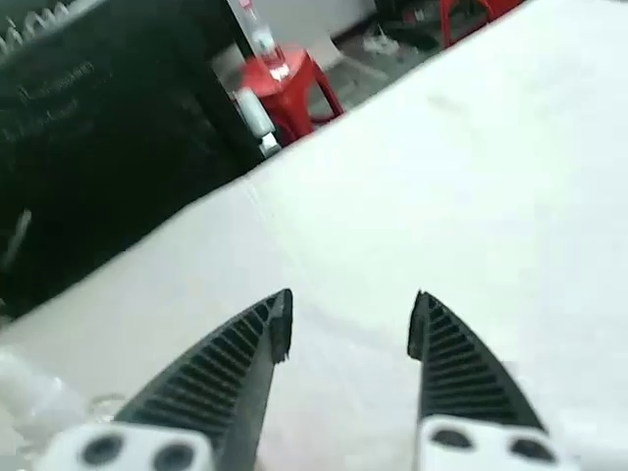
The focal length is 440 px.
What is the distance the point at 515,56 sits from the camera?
426mm

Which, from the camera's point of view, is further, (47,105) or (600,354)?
(47,105)

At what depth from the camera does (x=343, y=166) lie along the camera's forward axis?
415mm

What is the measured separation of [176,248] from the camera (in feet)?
1.424

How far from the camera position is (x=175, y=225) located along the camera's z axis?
0.460 meters

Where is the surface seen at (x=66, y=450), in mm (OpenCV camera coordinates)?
(-40, 34, 69)

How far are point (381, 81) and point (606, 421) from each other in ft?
5.224

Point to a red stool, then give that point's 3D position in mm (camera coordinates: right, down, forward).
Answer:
(285, 82), at (-93, -375, 1087)

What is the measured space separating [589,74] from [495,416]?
38.9 centimetres

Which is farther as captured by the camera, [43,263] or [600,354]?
[43,263]

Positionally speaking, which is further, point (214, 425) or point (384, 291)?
point (384, 291)

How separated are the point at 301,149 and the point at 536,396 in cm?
31.5

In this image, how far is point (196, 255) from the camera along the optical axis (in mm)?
415

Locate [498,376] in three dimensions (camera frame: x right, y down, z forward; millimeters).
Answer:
(36, 29, 91)

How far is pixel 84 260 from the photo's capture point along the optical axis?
59.8cm

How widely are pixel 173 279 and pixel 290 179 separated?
14.6cm

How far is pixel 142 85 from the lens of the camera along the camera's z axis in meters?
0.456

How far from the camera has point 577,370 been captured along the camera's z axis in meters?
0.230
